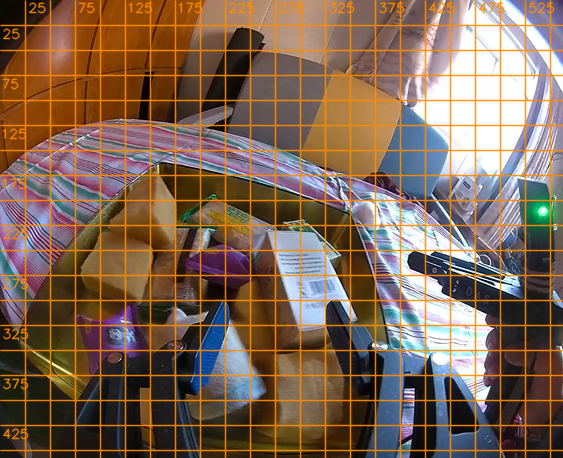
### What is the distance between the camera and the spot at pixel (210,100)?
Roughly 893 mm from the viewpoint.

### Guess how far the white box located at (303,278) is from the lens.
Roughly 163 mm from the viewpoint.

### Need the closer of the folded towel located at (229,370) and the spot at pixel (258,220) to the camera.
The folded towel located at (229,370) is nearer.

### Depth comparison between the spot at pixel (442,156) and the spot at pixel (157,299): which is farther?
The spot at pixel (442,156) is the more distant one.

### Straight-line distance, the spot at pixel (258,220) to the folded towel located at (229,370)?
178 mm or so.

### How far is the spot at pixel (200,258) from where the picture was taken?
171 mm.

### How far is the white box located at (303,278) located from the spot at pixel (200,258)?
Somewhere around 84 mm.

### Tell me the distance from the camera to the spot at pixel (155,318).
It's 156 mm away.

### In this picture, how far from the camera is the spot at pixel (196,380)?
Depth: 64 mm.

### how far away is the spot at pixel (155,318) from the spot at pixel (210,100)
About 1119 mm, straight-line.

